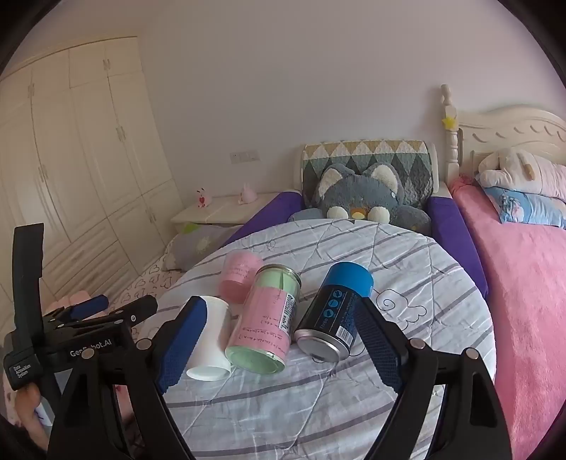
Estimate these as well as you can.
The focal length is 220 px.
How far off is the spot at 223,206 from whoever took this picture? Along the camera's viewing axis, the spot at 223,206 is 155.9 cm out.
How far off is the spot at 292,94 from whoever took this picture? Along the camera's viewing axis, the spot at 292,94 is 108.3 cm out.
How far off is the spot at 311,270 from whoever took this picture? Along the camera's viewing axis, the spot at 311,270 is 37.0 cm out.
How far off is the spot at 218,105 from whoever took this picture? Along the camera's viewing axis, the spot at 218,105 is 133.5 cm out.
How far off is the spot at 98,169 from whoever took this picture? Along the camera's viewing axis, the spot at 98,169 is 128.2 cm out.
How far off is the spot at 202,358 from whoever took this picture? Along the camera's viewing axis, the spot at 202,358 is 20.4 cm out.
